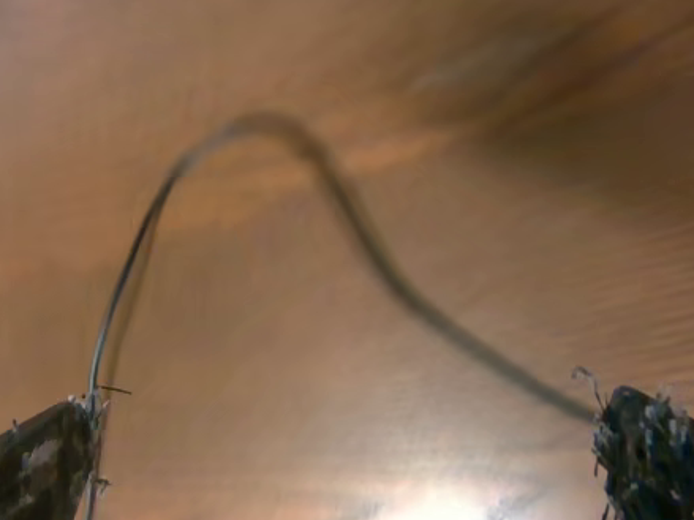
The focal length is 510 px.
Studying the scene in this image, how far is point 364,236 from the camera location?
11.74 inches

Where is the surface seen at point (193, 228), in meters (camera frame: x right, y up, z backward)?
(-0.102, 0.021, -0.338)

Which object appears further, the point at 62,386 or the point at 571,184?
the point at 62,386

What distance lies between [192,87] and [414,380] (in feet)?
0.799

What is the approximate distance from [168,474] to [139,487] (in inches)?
1.01

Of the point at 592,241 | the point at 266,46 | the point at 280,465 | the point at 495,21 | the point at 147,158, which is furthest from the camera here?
the point at 147,158

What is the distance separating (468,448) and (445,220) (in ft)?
0.397

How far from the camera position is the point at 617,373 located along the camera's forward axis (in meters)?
0.251

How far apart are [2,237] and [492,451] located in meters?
0.394

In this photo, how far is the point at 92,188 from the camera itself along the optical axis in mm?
372

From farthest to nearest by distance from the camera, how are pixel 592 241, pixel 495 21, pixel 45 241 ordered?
pixel 45 241, pixel 495 21, pixel 592 241

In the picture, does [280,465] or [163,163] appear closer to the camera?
[280,465]

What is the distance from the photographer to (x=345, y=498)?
28.9 centimetres

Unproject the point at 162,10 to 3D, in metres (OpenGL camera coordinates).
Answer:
(-0.134, 0.181, -0.365)

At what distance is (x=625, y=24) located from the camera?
0.858 ft

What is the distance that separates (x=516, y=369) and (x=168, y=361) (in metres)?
0.217

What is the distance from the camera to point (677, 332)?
9.60 inches

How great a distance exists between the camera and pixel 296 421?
303 millimetres

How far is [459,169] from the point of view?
283 millimetres

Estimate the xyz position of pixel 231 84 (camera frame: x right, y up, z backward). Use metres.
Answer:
(-0.077, 0.117, -0.338)

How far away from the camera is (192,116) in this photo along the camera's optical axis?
1.138ft

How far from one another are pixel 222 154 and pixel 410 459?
0.722 ft
